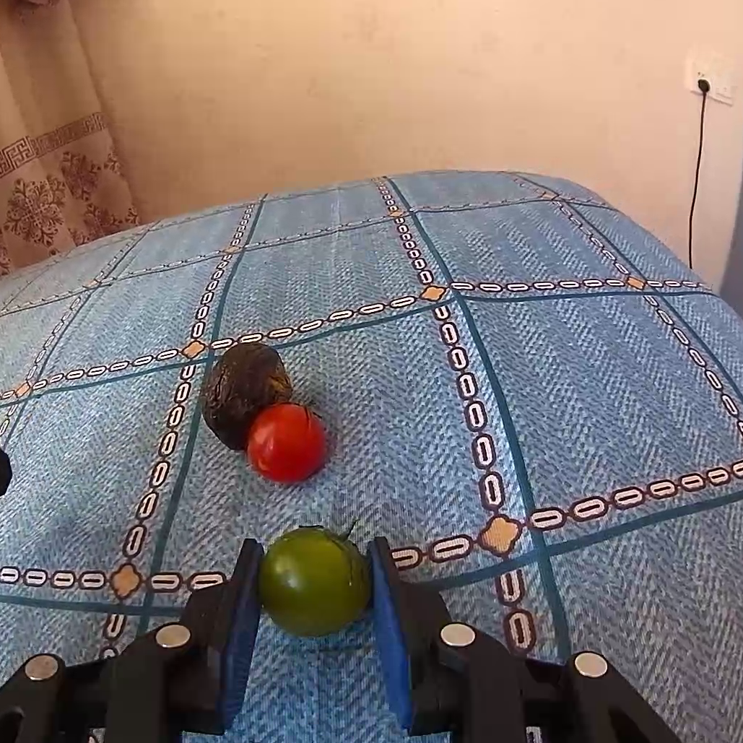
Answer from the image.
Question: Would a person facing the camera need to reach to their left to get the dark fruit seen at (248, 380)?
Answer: No.

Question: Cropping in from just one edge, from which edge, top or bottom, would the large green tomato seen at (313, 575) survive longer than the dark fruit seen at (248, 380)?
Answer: Top.

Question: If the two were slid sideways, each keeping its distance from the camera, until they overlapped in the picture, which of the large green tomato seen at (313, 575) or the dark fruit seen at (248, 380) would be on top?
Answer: The large green tomato.

